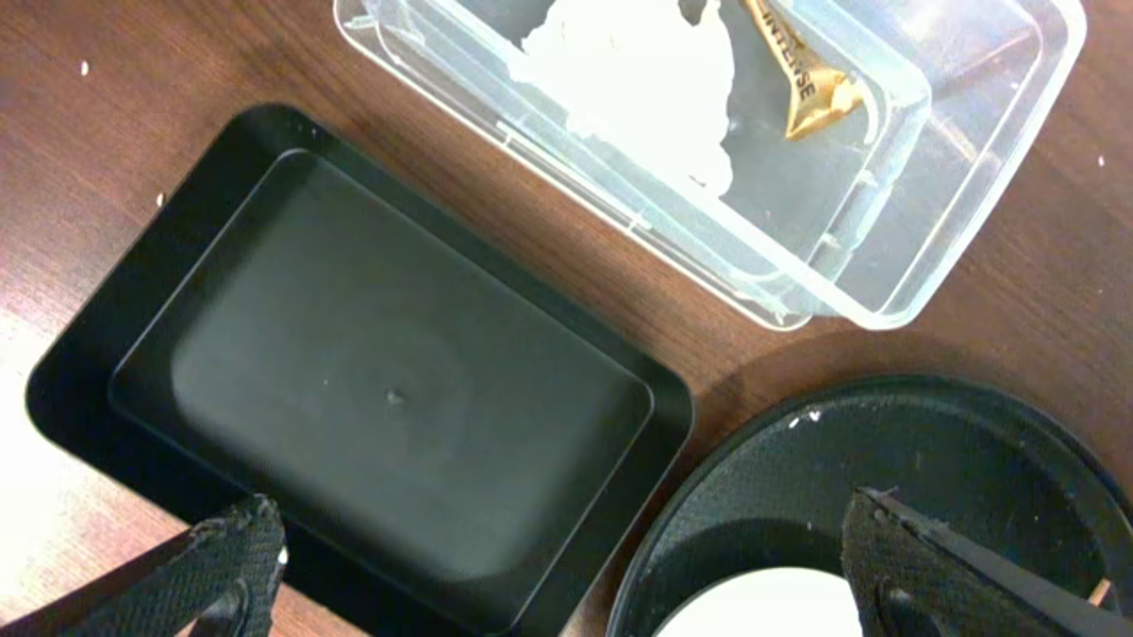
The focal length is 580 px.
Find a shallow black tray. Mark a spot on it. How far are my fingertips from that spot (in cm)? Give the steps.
Where the fingertips would meet: pixel (562, 522), depth ≈ 9.5 cm
Shallow black tray: pixel (312, 354), depth ≈ 30.4 cm
Forward = object depth - fingertip depth = 30.4 - 9.5 = 20.9 cm
Right of the fingertips ≈ -13.5 cm
Down from the fingertips ≈ -1.5 cm
Distance = √(forward² + right² + down²) = √(20.9² + (-13.5)² + (-1.5)²) = 24.9 cm
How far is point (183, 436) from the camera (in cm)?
29.5
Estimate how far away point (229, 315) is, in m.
0.30
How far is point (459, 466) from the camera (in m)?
0.32
